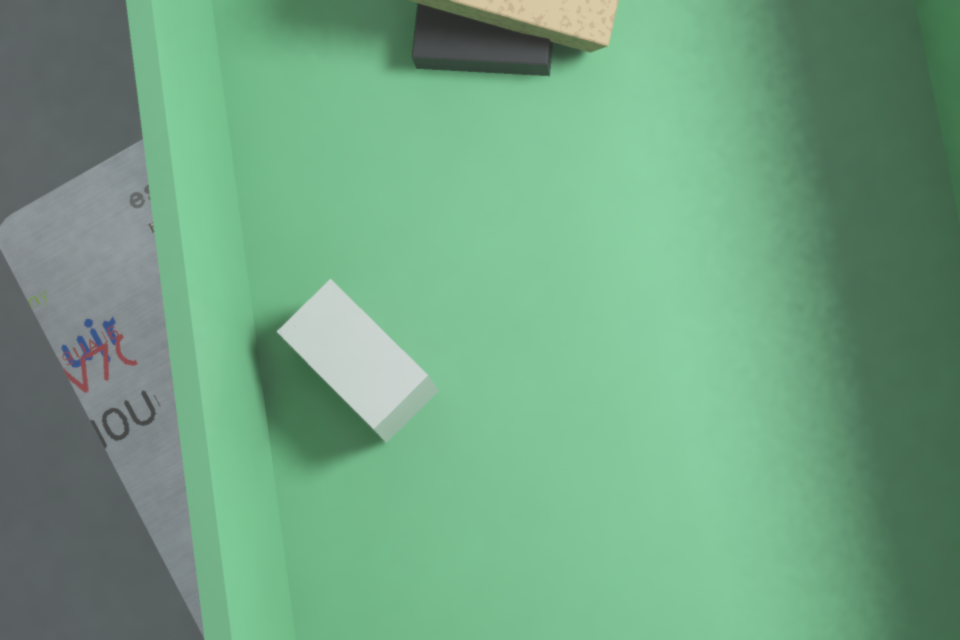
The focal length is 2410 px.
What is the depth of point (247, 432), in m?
1.21
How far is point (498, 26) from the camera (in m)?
1.29
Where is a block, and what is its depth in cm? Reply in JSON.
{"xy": [358, 360], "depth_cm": 123.2}
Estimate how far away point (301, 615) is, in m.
1.25
